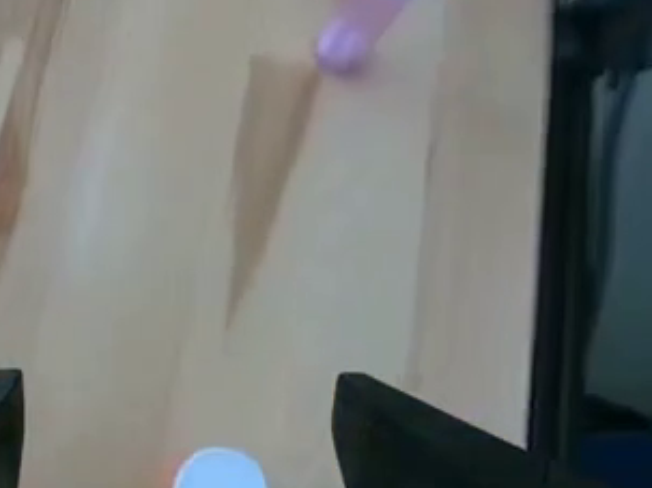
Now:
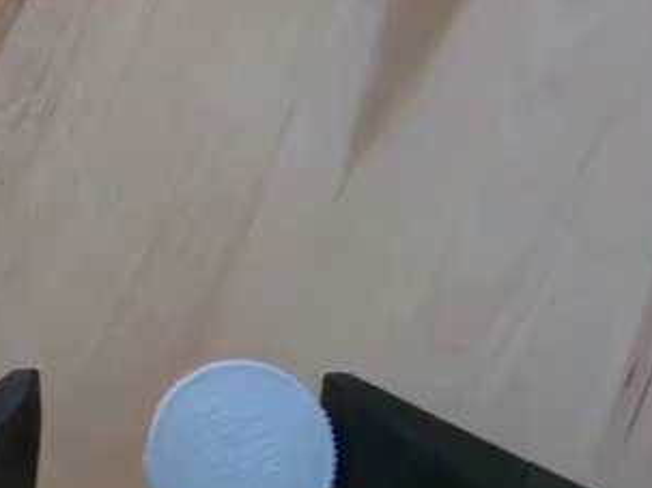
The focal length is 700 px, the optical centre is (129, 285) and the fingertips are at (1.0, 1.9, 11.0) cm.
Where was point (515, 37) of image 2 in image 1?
[313, 226]
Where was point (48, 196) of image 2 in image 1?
[47, 363]
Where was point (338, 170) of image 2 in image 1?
[222, 329]
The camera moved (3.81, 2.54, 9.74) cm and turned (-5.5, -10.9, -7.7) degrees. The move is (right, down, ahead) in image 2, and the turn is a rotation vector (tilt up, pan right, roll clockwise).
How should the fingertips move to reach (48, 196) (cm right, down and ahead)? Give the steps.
Same point in image 1: (47, 363)
Lens distortion: small
Without the rotation = (47, 363) rotated by (5.5, 10.9, 7.7) degrees = (175, 293)
Parallax in x = 175 − 48 = 127 px
Pixels from centre = 175 − 129 = 46 px
Depth = (focal length × move right − pixels from centre × move ahead) / parallax = (700 × 3.81 − 46 × 9.74) / 127 = (2667 − 448.04) / 127 = 2218.96 / 127 = 17.5 cm
Right of the camera = (x − centre x) × depth / focal length = (48 − 129) × 17.5 / 700 = -2.0 cm
Down from the camera = (y − centre y) × depth / focal length = (196 − 285) × 17.5 / 700 = -2.2 cm
Offset = (right, down, depth) − fingertips = (-2.0, -2.2, 17.5) − (1.0, 1.9, 11.0) = (-3.0, -4.1, 6.5) cm
Between the fingers? no
